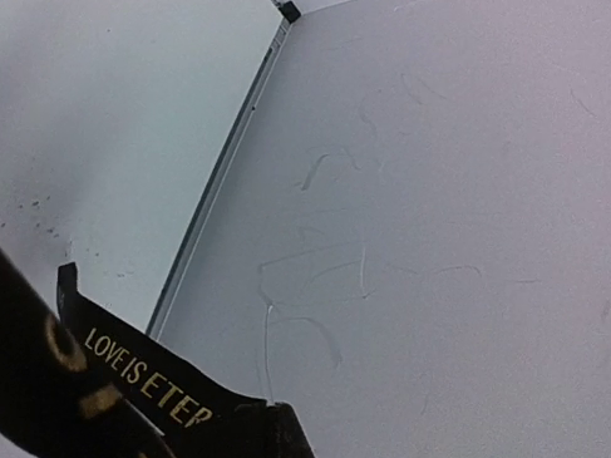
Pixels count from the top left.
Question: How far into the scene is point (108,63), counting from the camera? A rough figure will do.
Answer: 351 millimeters

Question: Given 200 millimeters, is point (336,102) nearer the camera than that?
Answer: No

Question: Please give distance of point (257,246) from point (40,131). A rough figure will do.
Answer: 230 millimeters

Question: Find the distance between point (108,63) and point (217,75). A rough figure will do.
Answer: 145 millimeters

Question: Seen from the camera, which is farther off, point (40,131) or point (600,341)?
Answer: Point (40,131)

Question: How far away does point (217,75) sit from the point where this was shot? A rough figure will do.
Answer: 468 millimeters

